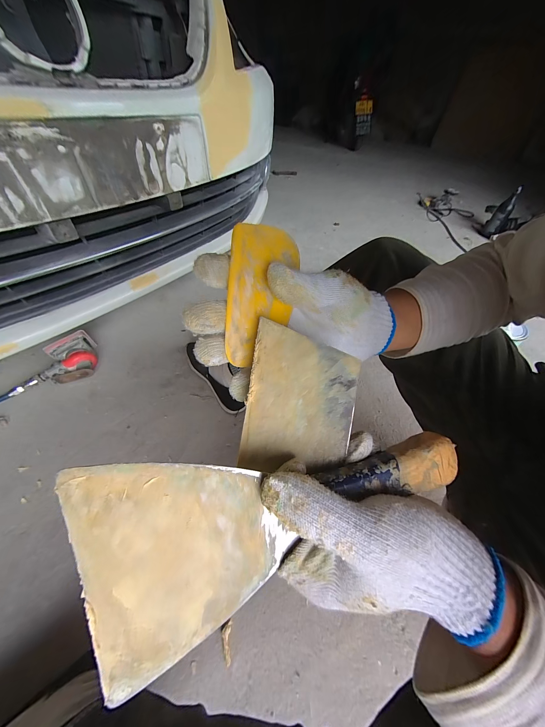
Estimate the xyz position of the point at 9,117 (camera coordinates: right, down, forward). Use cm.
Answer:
(-32.2, -30.1, 29.7)

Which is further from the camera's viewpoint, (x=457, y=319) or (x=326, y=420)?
(x=457, y=319)

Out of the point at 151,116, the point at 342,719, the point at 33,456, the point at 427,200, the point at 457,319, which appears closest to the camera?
the point at 457,319

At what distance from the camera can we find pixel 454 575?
131mm

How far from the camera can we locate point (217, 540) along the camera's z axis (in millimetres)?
138

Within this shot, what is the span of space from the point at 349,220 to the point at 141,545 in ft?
6.279

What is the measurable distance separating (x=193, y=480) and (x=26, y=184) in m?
0.474

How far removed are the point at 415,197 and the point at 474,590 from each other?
2.714 m

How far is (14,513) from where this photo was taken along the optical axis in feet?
1.486

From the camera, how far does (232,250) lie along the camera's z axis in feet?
0.512

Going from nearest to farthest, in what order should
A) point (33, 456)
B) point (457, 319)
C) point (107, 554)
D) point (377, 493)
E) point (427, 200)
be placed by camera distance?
point (107, 554)
point (377, 493)
point (457, 319)
point (33, 456)
point (427, 200)

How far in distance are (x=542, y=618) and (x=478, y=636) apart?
37 mm

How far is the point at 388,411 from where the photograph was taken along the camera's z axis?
25.64 inches

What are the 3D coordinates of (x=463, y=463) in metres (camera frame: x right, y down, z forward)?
(0.251, 0.131, 0.318)

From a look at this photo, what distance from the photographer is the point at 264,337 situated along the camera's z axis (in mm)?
169

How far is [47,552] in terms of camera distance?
42.3cm

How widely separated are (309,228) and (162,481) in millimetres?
1612

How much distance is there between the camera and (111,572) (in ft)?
0.411

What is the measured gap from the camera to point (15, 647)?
34.4 centimetres

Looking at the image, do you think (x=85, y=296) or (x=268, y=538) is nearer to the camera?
(x=268, y=538)

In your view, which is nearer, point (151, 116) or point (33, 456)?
point (151, 116)

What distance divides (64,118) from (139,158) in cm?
10.7

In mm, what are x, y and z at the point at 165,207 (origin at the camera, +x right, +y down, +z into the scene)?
(-225, -327, 510)
